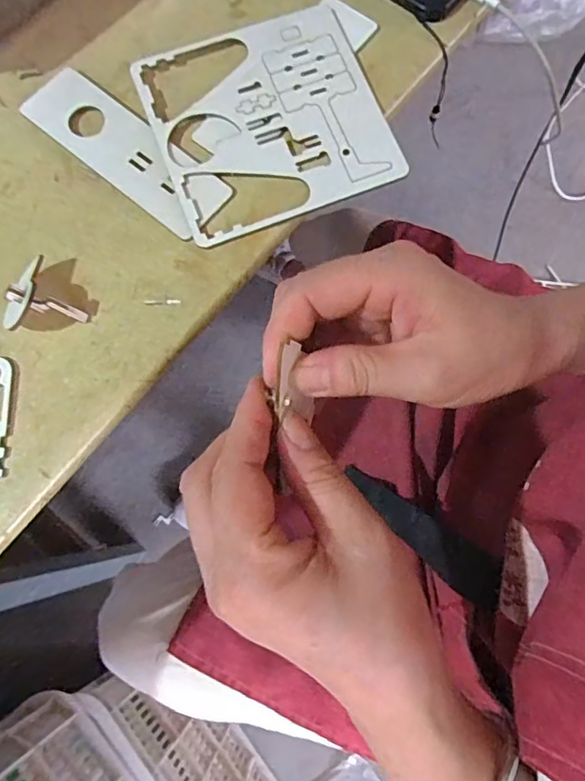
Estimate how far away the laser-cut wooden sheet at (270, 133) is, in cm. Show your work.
Opposite edges: (144, 112), (376, 30)
True size ≈ 16.0 cm
Apparent size = √((376 − 144)² + (112 − 30)²) = 246 px
Focal length ≈ 520 px
Depth = focal length × true size / apparent size = 520 × 16.0 / 246 = 33.8 cm
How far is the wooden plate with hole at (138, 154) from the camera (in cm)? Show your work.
Opposite edges: (42, 86), (210, 217)
True size ≈ 13.7 cm
Apparent size = √((210 − 42)² + (217 − 86)²) = 213 px
Depth = focal length × true size / apparent size = 520 × 13.7 / 213 = 33.4 cm
